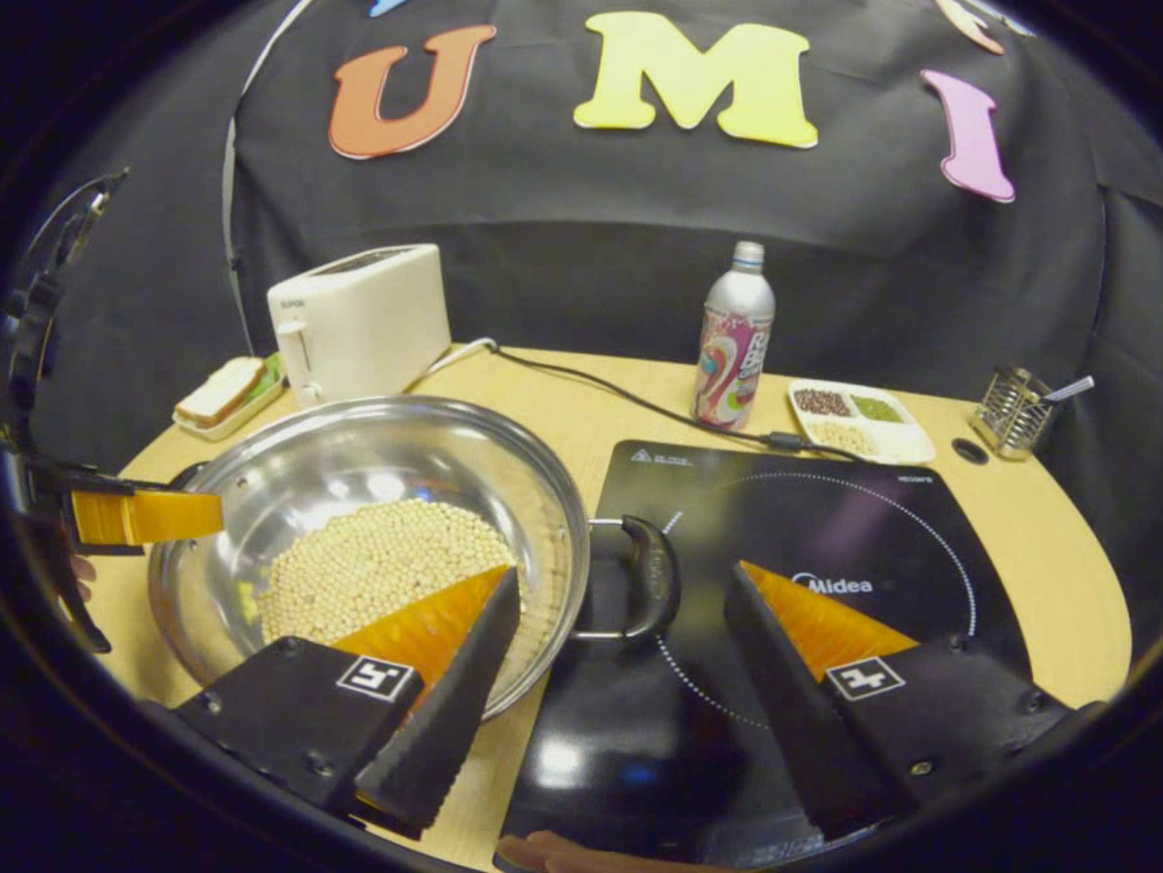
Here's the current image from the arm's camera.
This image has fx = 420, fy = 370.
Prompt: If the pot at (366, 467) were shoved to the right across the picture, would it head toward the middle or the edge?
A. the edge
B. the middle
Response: B.

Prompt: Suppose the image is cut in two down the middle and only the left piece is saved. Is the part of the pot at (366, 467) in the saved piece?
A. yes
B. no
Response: A.

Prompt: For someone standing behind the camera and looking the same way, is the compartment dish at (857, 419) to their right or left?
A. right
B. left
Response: A.

